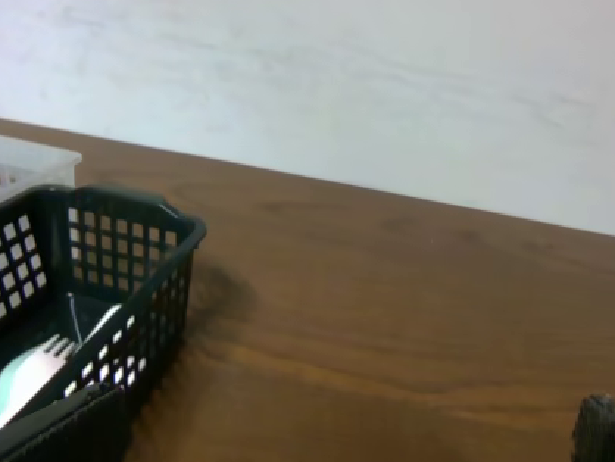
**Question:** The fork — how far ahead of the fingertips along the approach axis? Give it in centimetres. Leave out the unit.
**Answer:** 15.7

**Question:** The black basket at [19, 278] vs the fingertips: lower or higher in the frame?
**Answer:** higher

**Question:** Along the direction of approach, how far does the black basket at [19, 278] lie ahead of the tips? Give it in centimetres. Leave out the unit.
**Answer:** 20.3

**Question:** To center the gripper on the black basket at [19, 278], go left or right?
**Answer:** left

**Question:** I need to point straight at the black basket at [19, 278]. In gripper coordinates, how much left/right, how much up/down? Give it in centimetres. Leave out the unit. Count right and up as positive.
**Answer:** [-21.7, -7.4]

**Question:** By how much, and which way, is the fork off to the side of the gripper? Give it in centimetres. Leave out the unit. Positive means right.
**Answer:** -18.5

